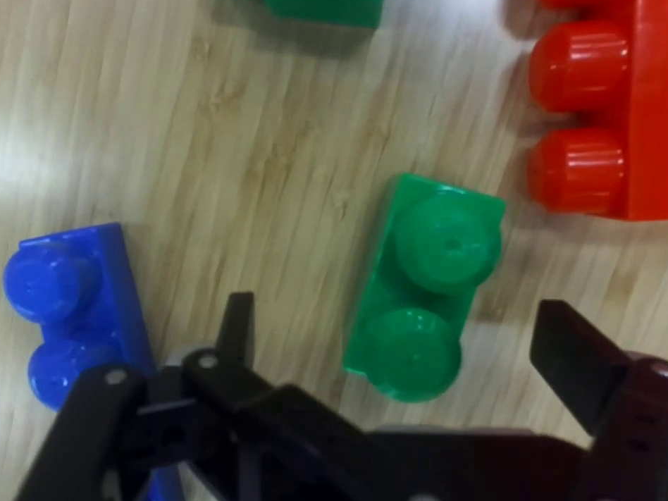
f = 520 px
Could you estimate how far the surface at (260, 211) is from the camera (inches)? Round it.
The surface at (260, 211) sits about 8 in away.

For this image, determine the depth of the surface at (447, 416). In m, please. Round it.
0.20 m or so.

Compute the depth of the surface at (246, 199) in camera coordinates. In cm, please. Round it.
About 19 cm.

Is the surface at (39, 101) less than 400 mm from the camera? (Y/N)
Y.

